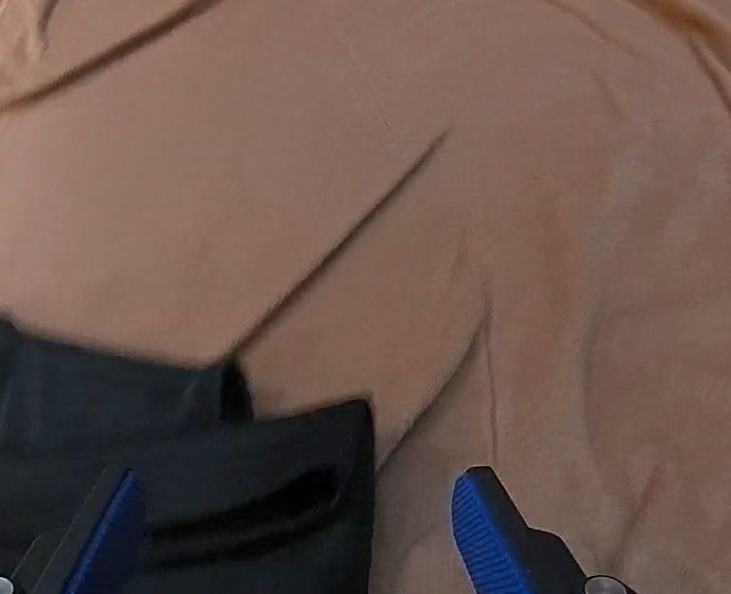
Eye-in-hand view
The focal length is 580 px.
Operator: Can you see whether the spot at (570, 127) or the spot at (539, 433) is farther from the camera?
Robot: The spot at (570, 127)
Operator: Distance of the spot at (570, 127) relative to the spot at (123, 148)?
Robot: 0.267 meters
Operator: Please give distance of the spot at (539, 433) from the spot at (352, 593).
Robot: 0.083 meters
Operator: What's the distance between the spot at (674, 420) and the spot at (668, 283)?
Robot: 0.059 meters
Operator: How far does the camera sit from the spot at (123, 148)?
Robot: 0.359 meters
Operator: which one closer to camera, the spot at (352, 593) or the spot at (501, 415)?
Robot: The spot at (352, 593)
